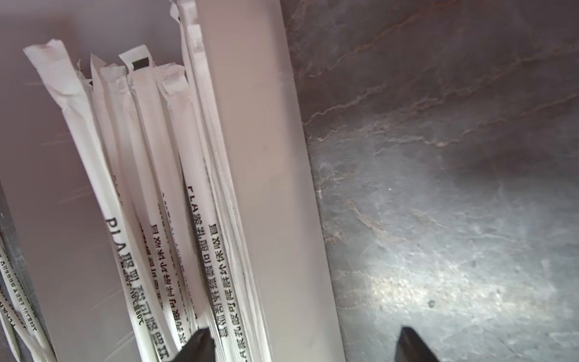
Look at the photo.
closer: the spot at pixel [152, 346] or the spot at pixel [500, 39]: spot at pixel [500, 39]
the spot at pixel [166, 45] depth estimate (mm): 183
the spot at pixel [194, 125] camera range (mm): 180
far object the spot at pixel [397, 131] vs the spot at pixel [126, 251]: spot at pixel [126, 251]
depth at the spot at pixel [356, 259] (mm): 162
